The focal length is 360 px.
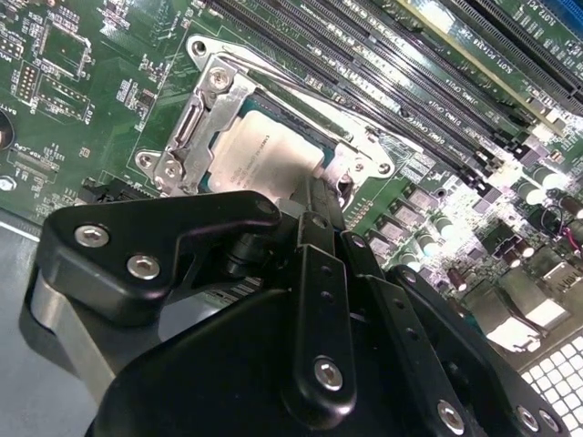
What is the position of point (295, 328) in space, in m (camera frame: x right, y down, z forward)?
(0.001, 0.022, 0.071)

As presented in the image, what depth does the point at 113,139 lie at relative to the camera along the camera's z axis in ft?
0.532

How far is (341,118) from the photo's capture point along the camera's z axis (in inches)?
6.13

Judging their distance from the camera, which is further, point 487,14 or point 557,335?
point 557,335

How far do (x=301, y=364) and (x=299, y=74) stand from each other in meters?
0.119

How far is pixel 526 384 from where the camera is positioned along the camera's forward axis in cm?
8.8

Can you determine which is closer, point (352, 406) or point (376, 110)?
point (352, 406)

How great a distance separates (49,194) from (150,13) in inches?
3.98

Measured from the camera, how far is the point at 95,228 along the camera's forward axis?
0.073 metres

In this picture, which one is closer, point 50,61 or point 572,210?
point 50,61

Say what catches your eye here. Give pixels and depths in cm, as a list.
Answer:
- cpu (265,150): 15.5 cm

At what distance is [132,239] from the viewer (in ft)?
0.245

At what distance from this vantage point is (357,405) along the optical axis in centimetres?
6.8

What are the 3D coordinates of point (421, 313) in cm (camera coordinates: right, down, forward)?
(3.9, 2.9, 10.6)

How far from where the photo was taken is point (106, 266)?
66 millimetres

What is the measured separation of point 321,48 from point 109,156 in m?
0.106

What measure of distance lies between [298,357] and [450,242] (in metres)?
0.151

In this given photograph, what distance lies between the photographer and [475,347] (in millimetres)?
95
